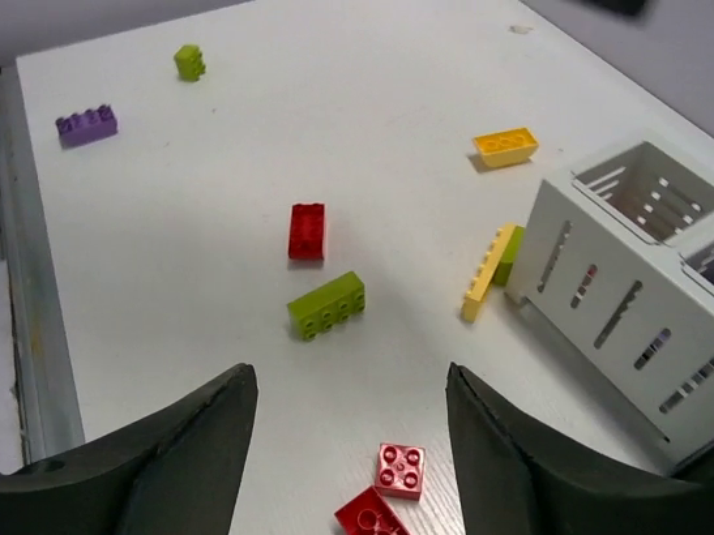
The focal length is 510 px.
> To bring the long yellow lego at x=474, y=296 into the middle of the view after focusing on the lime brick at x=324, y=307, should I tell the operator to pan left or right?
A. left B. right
B
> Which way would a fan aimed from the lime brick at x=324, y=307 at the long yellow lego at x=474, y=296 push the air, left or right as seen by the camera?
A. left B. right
B
